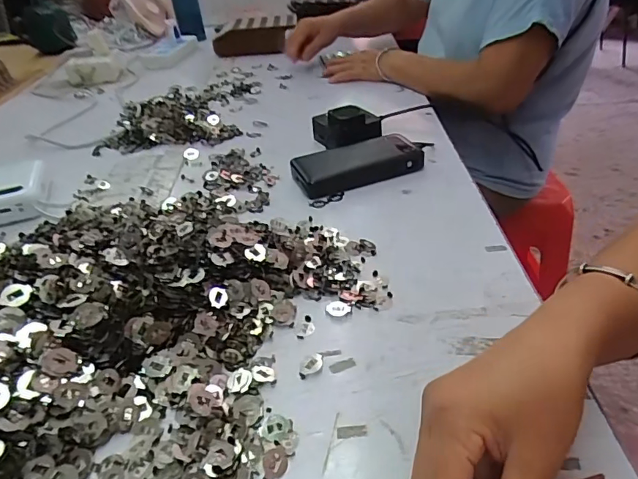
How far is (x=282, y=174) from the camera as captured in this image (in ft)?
1.96

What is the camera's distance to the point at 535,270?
3.975ft

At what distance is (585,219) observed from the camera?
1.75 m

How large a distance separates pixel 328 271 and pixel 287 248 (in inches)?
1.74

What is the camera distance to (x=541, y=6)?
0.64 m

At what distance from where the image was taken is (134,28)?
1.29 m

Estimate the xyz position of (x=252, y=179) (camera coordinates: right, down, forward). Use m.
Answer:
(-0.084, -0.076, 0.595)

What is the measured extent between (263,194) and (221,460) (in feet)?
1.05

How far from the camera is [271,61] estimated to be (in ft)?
3.32

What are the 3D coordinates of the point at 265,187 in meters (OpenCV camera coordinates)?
(-0.064, -0.063, 0.572)

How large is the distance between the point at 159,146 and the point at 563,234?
85.2cm

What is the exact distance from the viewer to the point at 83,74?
989mm

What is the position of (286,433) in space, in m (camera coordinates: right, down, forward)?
(-0.021, 0.128, 0.309)

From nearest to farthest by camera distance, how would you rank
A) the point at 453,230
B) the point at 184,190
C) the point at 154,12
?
1. the point at 453,230
2. the point at 184,190
3. the point at 154,12

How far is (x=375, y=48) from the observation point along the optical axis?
3.650 ft

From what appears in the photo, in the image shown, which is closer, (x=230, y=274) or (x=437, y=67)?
(x=230, y=274)

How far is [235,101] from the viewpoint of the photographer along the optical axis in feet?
2.75

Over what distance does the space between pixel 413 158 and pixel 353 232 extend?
6.04 inches

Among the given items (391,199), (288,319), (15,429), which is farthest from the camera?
(391,199)

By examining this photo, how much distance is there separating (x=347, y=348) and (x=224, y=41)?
3.053ft

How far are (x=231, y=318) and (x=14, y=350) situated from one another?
0.14 m

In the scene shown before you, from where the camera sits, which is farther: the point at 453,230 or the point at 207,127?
the point at 207,127
